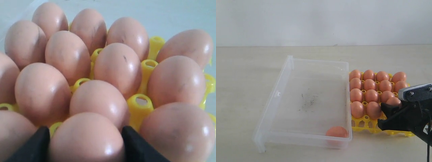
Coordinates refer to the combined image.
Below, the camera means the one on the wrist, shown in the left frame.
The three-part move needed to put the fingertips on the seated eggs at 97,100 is 0.7 centimeters right, 2.3 centimeters up and 0.7 centimeters forward.
